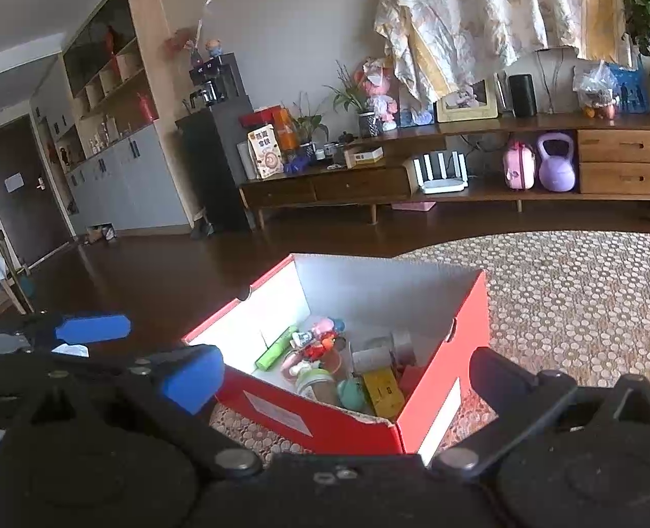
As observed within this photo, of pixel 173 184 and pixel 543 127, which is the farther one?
pixel 173 184

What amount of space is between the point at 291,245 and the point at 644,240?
1868mm

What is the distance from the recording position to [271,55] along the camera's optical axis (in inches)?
87.34

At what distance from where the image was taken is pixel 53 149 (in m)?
4.106

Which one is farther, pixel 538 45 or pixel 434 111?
pixel 434 111

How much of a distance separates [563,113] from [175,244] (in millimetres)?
2857

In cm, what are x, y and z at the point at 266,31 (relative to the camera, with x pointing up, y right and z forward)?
(151.0, -40.6, 213.3)

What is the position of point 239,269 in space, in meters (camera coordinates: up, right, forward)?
(-0.033, -0.486, 2.124)

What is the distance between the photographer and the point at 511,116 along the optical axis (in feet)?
5.375

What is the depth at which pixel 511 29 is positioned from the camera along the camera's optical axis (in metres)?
1.362

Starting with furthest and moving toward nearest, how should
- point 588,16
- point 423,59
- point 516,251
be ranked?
point 423,59 > point 588,16 > point 516,251

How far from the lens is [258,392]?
33.7 centimetres

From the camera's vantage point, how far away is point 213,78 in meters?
2.351

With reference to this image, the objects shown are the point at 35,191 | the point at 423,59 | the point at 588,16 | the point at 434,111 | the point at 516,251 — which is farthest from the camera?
the point at 35,191

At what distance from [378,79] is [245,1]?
1.155 meters

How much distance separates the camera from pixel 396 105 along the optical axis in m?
1.943

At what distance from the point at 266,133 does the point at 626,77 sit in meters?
2.087

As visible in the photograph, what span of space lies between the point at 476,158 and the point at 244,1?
183.1 cm

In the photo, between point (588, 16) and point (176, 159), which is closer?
point (588, 16)

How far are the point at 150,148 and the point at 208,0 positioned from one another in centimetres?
125.9

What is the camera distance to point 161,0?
7.735 feet

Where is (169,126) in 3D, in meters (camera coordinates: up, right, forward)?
(1.067, -1.237, 2.673)

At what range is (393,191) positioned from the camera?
75.13 inches
